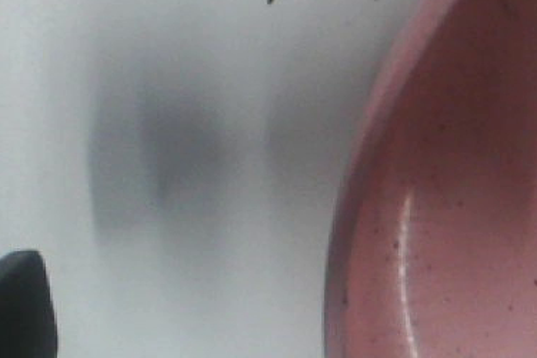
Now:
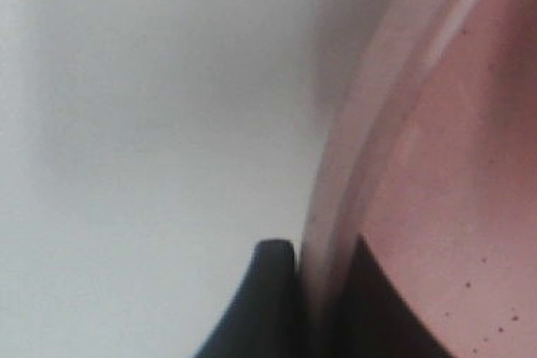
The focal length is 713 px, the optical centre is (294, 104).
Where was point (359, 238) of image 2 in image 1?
moved
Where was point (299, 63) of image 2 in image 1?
[211, 210]
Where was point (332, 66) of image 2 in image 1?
[250, 213]
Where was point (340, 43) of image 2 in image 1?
[258, 188]
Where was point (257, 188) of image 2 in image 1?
[172, 345]
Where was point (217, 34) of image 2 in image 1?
[116, 179]
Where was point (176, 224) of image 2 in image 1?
out of view
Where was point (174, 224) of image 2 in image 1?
out of view
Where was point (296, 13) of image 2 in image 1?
[204, 157]
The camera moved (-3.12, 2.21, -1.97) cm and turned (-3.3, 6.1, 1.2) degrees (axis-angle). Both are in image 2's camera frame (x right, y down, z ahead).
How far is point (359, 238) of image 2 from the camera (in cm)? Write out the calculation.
In image 1: it moved, so can't triangulate
Depth by eye ≈ 10.6 cm
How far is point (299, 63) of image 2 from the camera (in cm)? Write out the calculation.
In image 1: (211, 210)
Lens distortion: small
With the camera's turn undone = (211, 210) rotated by (3.3, -6.1, -1.2) degrees = (136, 172)
Parallax in x = 136 - 299 = -163 px
Pixels from centre = 136 - 294 = -158 px
Depth = (focal length · move right - pixels from centre · move ahead) / parallax = (713 · (-3.12) - (-158) · (-1.97)) / (-163) = (-2224.56 - 311.26) / (-163) = -2535.82 / (-163) = 15.6 cm
